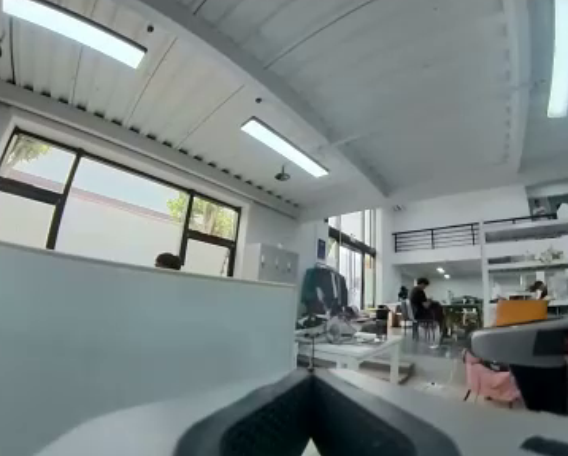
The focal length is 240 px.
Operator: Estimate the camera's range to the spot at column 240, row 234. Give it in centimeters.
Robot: about 393.9 cm
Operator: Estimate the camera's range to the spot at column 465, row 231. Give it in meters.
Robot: about 4.253 m
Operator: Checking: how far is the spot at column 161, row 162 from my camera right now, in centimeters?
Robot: about 302.0 cm
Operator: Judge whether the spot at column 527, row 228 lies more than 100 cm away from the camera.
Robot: yes
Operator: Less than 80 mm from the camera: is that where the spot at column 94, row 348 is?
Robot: no
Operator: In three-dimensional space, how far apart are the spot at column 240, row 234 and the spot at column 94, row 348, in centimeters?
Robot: about 381.9 cm
